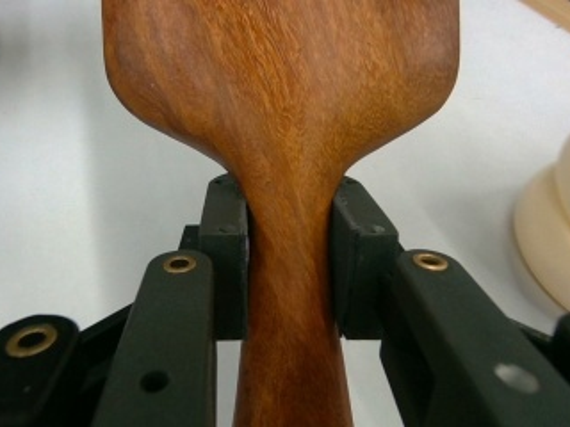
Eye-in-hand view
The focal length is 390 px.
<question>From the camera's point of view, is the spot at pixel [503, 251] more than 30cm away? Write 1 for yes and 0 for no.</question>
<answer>0</answer>
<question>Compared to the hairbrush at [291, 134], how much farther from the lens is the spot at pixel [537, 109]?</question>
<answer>19.7cm</answer>
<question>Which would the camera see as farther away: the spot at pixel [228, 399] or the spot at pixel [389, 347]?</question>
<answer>the spot at pixel [228, 399]</answer>
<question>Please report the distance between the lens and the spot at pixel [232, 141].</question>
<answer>8.1cm</answer>
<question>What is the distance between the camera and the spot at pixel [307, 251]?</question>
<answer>8.6cm</answer>
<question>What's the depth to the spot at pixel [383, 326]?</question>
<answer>7.9cm</answer>
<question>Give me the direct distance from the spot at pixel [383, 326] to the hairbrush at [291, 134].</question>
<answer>4.3cm</answer>
